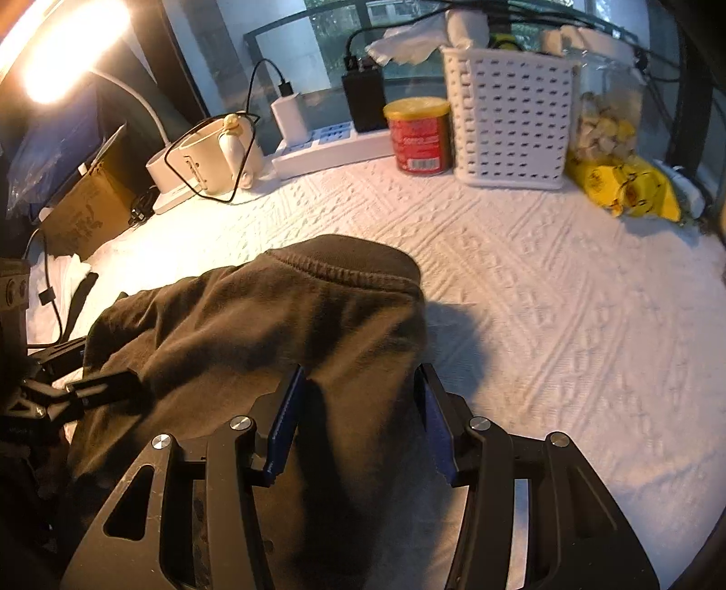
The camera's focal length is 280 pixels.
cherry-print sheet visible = 0.
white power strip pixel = x=327, y=151
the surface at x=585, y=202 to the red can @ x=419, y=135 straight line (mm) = 149
